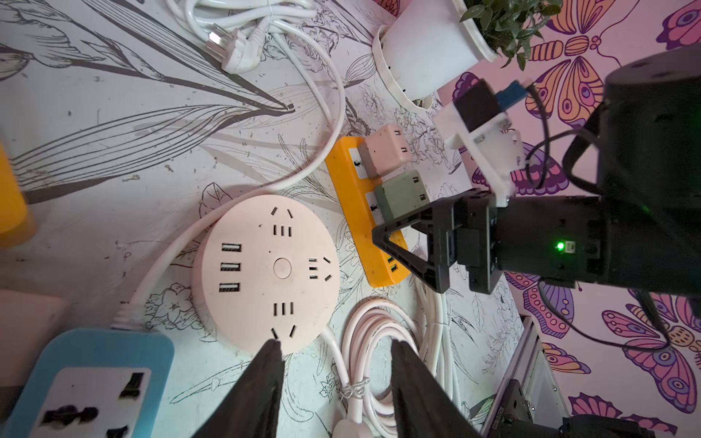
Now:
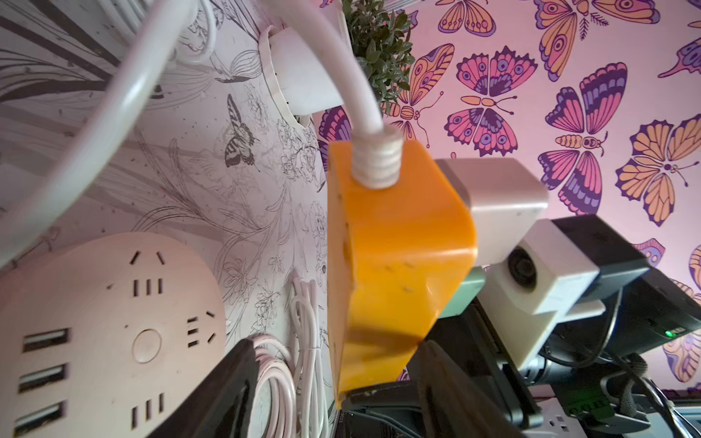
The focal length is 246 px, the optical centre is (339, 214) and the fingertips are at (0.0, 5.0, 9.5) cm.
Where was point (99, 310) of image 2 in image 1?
[254, 238]
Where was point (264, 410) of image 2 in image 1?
[388, 365]
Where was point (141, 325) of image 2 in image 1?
[279, 254]
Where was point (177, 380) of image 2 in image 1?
[302, 298]
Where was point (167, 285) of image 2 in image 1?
[294, 232]
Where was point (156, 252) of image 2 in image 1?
[287, 209]
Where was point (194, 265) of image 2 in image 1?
[313, 222]
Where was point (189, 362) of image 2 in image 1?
[311, 289]
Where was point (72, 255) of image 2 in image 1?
[239, 205]
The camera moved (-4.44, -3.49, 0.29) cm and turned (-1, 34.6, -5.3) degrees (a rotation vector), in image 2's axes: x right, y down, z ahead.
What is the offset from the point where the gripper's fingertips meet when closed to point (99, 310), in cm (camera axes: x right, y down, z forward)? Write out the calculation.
Match in image 1: (254, 238)
Lens distortion: small
With the camera's turn undone = (254, 238) rotated by (1, -34.6, 5.3) degrees = (2, 224)
Shift in x = 2 − 99 = -97 px
Pixels from centre = 2 − 339 = -337 px
Depth = (focal length × move right − pixels from centre × move ahead) ÷ shift = (246 × (-4.44) − (-337) × 0.29) ÷ (-97) = (-1092.24 − (-97.73)) ÷ (-97) = -994.51 ÷ (-97) = 10.3 cm
Right of the camera ≈ -10.1 cm
Down from the camera ≈ 3.8 cm
Offset = (right, down, depth) − fingertips = (-10.1, 3.8, 10.3) − (0.0, 5.0, 9.5) = (-10.1, -1.2, 0.8) cm
If I closed now, would that point be between the fingertips? no
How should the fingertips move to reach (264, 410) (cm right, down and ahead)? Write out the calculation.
Match in image 1: (388, 365)
Lens distortion: small
With the camera's turn undone = (388, 365) rotated by (1, -34.6, 5.3) degrees = (217, 369)
Shift in x = 217 − 264 = -47 px
Pixels from centre = 217 − 339 = -122 px
Depth = (focal length × move right − pixels from centre × move ahead) ÷ shift = (246 × (-4.44) − (-122) × 0.29) ÷ (-47) = (-1092.24 − (-35.38)) ÷ (-47) = -1056.86 ÷ (-47) = 22.5 cm
Right of the camera ≈ -6.9 cm
Down from the camera ≈ 16.7 cm
Offset = (right, down, depth) − fingertips = (-6.9, 16.7, 22.5) − (0.0, 5.0, 9.5) = (-6.9, 11.7, 13.0) cm
If I closed now, would that point be between the fingertips? no
